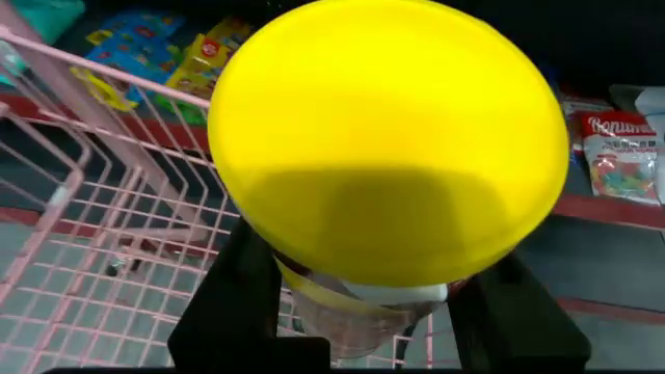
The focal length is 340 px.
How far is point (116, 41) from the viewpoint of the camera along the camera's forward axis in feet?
1.811

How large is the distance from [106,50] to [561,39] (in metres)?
0.793

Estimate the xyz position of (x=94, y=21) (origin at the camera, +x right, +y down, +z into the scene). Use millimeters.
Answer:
(-419, -296, 584)

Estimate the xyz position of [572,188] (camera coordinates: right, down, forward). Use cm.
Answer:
(38.7, -0.3, 54.4)

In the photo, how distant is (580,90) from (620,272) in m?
0.603

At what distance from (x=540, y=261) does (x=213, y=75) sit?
3.065 ft

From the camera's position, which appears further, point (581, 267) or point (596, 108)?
point (581, 267)

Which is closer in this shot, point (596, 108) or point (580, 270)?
point (596, 108)

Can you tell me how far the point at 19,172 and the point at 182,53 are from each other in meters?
0.615

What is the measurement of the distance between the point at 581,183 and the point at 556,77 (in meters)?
0.245

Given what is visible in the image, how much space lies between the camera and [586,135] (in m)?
0.578

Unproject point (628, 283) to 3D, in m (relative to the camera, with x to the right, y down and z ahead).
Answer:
(0.827, 0.260, 0.939)

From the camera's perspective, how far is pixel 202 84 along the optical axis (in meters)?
0.544

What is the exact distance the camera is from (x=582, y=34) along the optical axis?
0.610 m

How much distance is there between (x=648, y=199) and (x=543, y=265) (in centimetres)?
41.9

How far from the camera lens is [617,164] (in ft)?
1.828

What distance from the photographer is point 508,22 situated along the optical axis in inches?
23.48

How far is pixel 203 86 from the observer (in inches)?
21.33

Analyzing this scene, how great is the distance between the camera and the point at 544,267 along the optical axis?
91.8 cm

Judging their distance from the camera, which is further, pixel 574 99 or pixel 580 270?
pixel 580 270

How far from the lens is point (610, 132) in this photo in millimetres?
574
